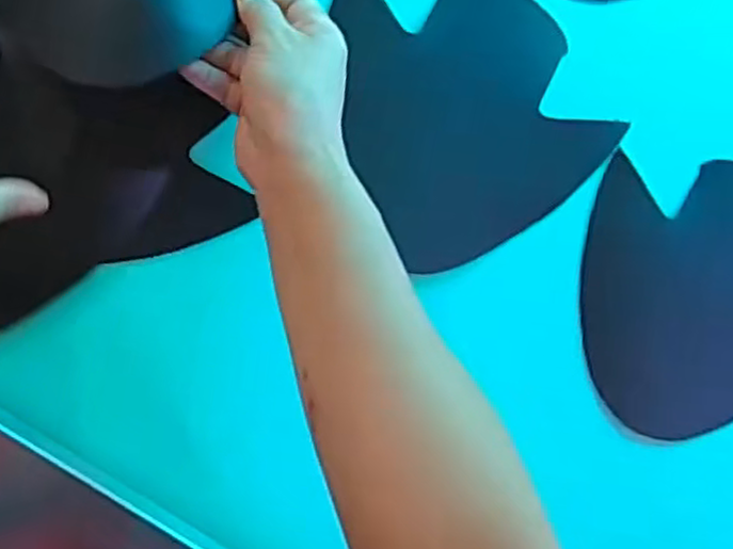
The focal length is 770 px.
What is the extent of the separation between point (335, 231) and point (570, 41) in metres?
0.244

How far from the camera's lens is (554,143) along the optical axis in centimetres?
52.0

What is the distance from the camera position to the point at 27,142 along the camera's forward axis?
0.427 m

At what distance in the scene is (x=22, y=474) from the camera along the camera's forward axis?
0.513m

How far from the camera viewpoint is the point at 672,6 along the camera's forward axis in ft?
1.733

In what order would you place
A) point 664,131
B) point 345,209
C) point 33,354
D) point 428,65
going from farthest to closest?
point 664,131, point 428,65, point 33,354, point 345,209

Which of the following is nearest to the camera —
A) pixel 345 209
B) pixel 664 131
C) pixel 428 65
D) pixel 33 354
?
pixel 345 209

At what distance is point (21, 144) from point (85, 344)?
0.128 metres

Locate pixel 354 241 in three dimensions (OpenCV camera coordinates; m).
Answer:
(-0.007, -0.017, 0.370)

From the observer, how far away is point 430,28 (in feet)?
1.592

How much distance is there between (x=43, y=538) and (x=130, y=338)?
14.4cm

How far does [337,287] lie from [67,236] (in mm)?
195

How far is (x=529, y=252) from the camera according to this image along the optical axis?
22.05 inches

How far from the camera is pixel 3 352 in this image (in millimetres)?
440

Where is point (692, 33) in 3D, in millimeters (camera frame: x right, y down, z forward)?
(213, -163, 536)

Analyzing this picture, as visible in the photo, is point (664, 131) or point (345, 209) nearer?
point (345, 209)

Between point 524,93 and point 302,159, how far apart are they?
20.7 cm

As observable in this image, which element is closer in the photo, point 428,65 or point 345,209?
point 345,209

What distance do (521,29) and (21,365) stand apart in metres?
0.378

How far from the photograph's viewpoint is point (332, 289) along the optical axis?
36.5 cm

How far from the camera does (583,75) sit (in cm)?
51.7

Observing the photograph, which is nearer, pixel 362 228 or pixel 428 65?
pixel 362 228

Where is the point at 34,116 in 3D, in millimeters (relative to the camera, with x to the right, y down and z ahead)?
(-196, -93, 422)
